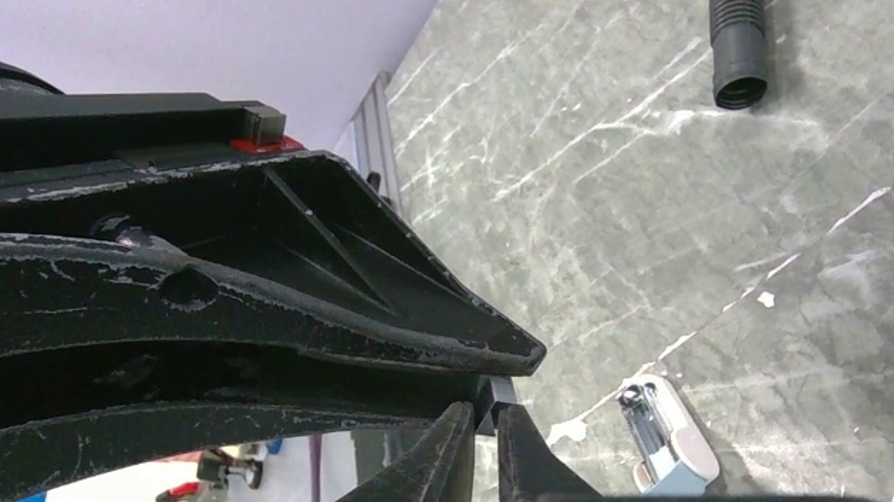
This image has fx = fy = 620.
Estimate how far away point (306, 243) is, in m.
0.146
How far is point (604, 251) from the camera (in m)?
0.357
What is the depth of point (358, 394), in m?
0.147
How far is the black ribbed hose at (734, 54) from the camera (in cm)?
26.7
